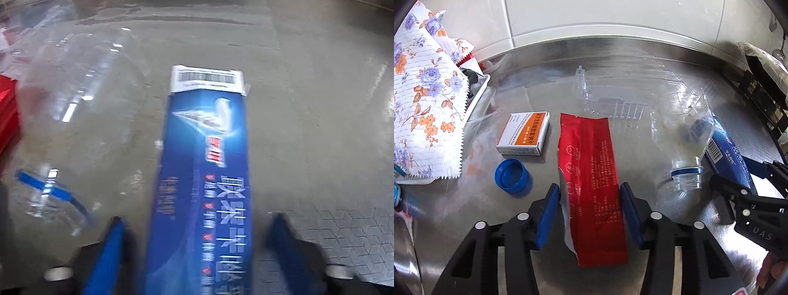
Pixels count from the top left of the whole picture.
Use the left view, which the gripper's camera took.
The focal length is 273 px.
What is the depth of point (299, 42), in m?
0.214
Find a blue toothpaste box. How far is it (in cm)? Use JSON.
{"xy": [201, 214], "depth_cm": 10.1}
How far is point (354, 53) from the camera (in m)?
0.209
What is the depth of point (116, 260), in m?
0.099
